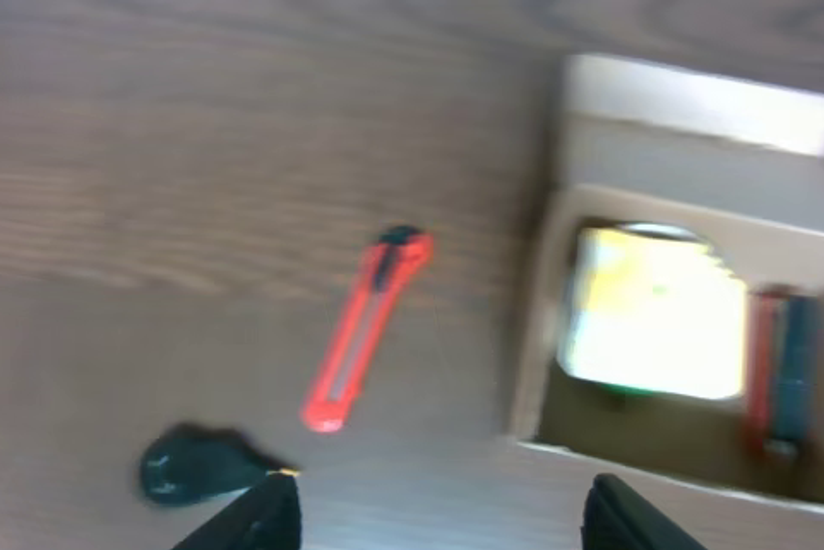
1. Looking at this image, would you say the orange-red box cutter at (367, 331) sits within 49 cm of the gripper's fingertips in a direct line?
Yes
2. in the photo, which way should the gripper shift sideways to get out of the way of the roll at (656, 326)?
Left
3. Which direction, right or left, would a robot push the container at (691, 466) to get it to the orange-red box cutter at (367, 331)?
Left
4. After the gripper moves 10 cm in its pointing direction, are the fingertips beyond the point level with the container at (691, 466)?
No
